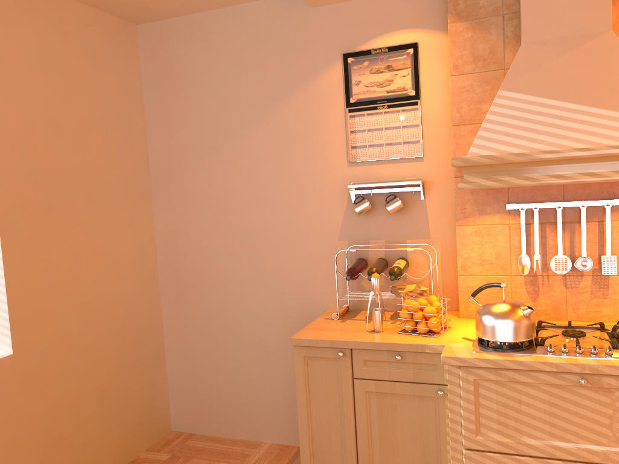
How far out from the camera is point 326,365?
256 cm

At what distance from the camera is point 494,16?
2.56 m

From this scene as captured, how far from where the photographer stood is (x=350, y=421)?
2.53 meters

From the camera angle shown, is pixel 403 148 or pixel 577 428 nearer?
pixel 577 428

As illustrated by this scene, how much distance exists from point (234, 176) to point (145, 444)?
5.88 feet

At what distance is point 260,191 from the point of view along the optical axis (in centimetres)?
325

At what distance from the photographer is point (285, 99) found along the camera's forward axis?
3.13 m

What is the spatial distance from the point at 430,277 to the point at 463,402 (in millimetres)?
873

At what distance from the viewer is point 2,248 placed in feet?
8.16

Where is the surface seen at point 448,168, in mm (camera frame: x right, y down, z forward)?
(737, -335, 2846)

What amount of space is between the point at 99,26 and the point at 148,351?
2004 millimetres

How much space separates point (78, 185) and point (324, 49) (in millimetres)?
1556

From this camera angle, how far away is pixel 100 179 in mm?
3095

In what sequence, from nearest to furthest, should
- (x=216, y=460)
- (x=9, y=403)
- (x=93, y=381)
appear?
1. (x=9, y=403)
2. (x=93, y=381)
3. (x=216, y=460)

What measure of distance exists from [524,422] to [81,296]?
2.29m

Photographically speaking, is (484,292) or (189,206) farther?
(189,206)

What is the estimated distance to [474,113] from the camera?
2630 millimetres

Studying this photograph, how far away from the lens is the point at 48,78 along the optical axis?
109 inches

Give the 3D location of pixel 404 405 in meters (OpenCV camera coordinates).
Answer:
(0.43, 0.79, 2.44)

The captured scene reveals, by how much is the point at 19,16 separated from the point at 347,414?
2.49 metres

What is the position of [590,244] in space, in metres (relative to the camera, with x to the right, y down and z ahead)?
(1.32, 0.06, 2.51)

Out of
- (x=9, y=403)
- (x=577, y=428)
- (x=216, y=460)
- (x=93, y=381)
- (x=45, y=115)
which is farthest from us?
(x=216, y=460)

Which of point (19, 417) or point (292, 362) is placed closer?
point (19, 417)
